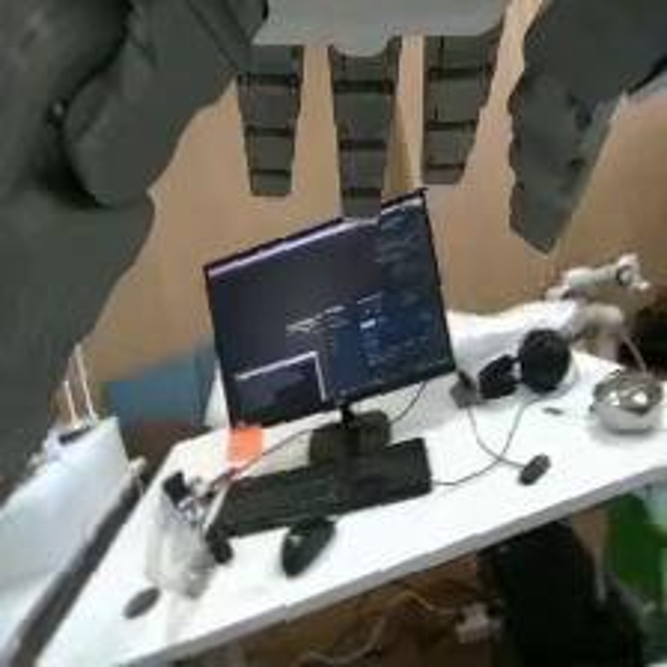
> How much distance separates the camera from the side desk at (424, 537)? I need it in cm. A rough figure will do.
About 63 cm
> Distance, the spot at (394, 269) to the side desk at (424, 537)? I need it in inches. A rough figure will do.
About 18 in
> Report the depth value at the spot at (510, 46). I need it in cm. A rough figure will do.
About 244 cm
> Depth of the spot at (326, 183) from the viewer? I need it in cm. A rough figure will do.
About 258 cm
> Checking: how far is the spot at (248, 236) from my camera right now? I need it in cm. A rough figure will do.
About 257 cm
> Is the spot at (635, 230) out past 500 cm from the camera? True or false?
False
